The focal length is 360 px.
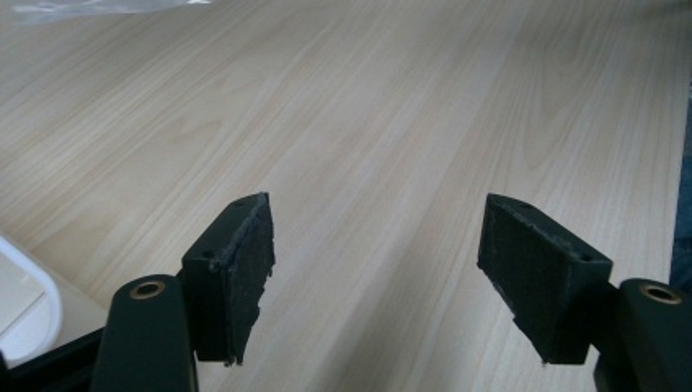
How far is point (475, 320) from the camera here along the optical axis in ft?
0.484

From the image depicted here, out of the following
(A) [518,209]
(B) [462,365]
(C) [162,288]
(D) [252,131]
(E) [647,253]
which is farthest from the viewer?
(D) [252,131]

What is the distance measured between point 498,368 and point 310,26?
23.7cm

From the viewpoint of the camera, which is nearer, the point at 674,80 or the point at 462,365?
the point at 462,365

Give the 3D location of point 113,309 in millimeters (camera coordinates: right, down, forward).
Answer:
(-40, 19, 61)

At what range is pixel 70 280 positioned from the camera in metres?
0.162

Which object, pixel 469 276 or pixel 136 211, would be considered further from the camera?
pixel 136 211

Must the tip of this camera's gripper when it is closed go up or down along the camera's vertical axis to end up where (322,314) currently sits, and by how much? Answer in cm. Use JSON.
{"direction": "down", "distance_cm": 4.3}

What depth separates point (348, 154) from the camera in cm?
19.3

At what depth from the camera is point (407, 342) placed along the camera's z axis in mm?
144

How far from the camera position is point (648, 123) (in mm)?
198

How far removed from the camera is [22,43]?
25.4cm

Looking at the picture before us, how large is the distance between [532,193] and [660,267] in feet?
0.197

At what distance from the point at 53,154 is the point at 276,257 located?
14.9 centimetres

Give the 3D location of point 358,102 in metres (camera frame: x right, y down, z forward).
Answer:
(0.007, -0.057, 0.213)

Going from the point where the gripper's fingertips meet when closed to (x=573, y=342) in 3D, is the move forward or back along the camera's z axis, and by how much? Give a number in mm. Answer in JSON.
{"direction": "back", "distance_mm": 42}

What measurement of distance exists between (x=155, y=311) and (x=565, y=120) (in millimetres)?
221

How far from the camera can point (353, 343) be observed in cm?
14.5

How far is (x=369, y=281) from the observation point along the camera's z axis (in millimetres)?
157

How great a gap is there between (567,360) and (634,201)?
0.142 metres

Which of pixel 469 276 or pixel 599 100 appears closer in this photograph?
pixel 469 276

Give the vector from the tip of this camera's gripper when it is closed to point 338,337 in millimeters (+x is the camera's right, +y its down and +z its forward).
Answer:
(-13, 51, 33)

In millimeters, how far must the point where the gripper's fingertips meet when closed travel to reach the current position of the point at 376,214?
61

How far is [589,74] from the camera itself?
0.219 m

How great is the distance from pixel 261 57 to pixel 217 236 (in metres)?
0.192

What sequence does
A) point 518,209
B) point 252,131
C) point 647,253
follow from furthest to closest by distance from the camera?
point 252,131 > point 647,253 > point 518,209

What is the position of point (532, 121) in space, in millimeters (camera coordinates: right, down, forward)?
(107, -43, 201)
